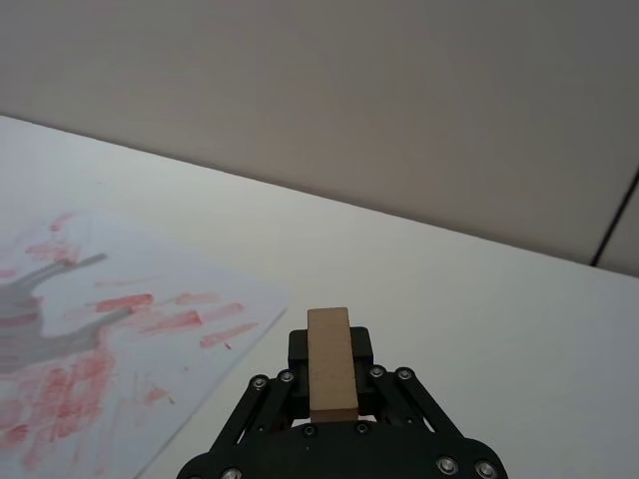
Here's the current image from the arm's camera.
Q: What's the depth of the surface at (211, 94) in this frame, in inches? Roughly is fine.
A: 18 inches
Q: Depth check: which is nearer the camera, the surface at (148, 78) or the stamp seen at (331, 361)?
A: the stamp seen at (331, 361)
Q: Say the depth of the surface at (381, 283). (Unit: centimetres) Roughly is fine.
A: 33 centimetres
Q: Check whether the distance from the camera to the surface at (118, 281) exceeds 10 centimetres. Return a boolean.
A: true
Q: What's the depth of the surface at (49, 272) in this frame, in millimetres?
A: 335 millimetres
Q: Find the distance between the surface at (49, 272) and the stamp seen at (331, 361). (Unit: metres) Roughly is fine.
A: 0.31 metres
